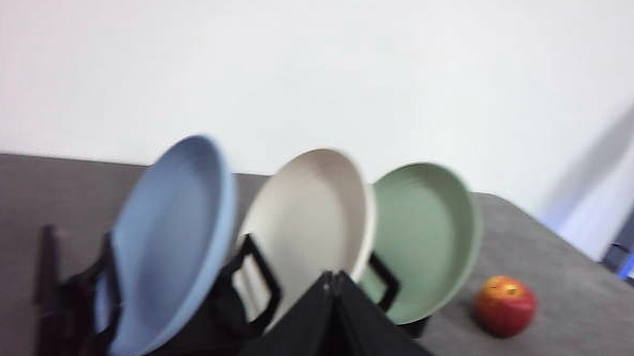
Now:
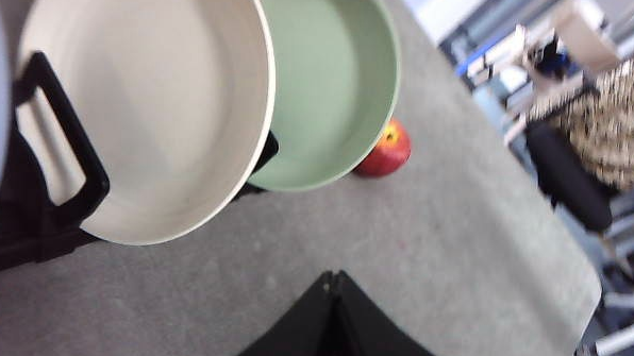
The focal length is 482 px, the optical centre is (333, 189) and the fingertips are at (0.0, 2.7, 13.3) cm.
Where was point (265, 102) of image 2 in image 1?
[364, 231]
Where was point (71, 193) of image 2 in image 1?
[261, 315]
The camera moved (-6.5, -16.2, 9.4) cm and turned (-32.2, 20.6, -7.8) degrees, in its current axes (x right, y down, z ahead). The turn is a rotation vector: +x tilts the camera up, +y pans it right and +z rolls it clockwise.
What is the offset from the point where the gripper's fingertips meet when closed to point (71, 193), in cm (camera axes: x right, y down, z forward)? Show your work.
In image 1: (261, 315)
Lens distortion: small
With the camera's turn undone = (261, 315) rotated by (32.2, -20.6, 7.8) degrees = (57, 5)
Disparity in y = 5 - 193 = -188 px
Pixels from centre = 5 - 189 = -184 px
Depth = (focal length × move down - pixels from centre × move ahead) / disparity = (482 × (-16.2) - (-184) × 9.4) / (-188) = (-7808.4 - (-1729.6)) / (-188) = -6078.8 / (-188) = 32.3 cm
Right of the camera ≈ -17.4 cm
Down from the camera ≈ 0.3 cm
Offset = (right, down, depth) - fingertips = (-17.4, 0.3, 32.3) - (0.0, 2.7, 13.3) = (-17.4, -2.4, 19.0) cm
Between the fingers? no
